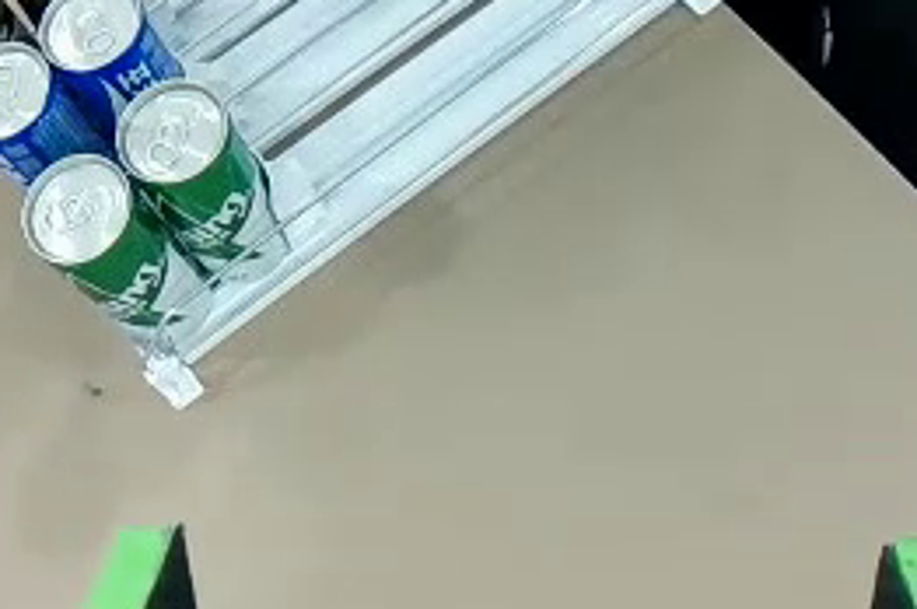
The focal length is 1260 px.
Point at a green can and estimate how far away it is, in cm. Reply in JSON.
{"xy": [85, 218], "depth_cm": 53.0}
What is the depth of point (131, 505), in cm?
62.2
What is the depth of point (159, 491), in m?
0.625
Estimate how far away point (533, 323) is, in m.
0.645
